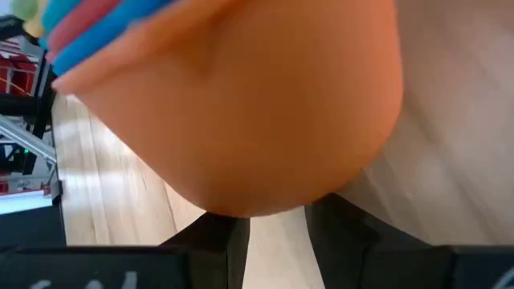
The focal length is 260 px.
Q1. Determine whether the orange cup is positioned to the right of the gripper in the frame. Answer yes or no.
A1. no

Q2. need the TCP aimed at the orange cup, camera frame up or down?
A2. up

